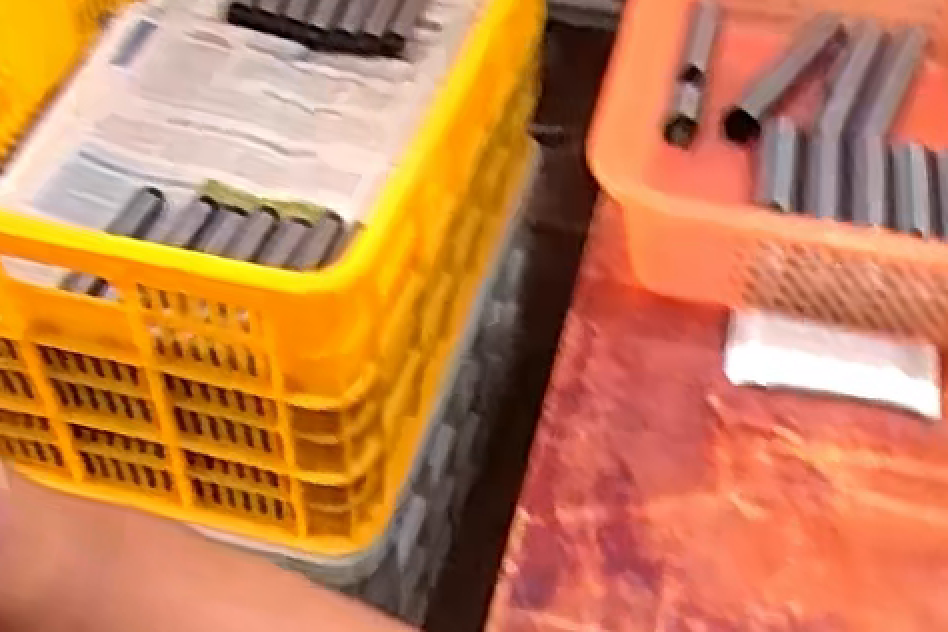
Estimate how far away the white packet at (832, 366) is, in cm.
59.5
